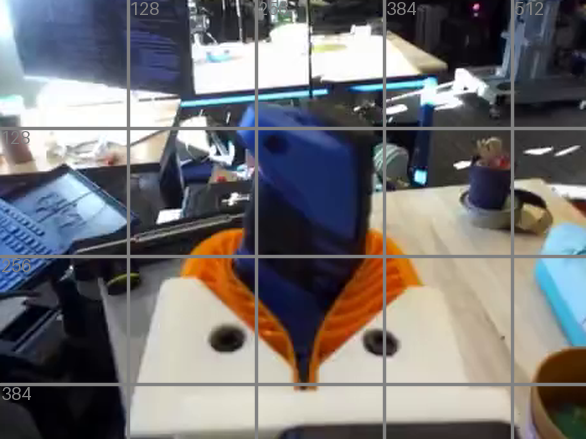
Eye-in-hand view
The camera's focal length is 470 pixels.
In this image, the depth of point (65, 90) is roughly 217.0 cm.
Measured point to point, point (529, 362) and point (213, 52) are 268.1 cm apart.
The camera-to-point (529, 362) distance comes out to 59.7 cm.
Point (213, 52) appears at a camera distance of 286.0 cm.
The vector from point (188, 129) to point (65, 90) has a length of 79.8 cm.
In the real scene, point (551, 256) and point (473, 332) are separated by 16.6 cm, point to point.
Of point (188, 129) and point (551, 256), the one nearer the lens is point (551, 256).
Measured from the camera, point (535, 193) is 96.2 cm away.
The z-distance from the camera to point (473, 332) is 64.4 cm.
